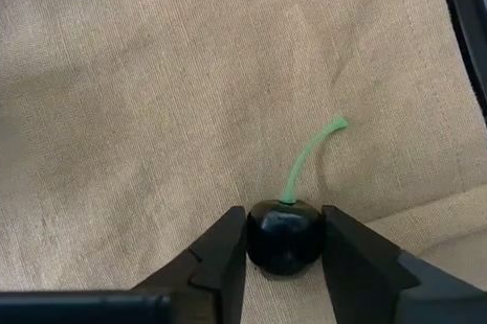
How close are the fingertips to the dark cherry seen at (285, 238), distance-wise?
13 millimetres

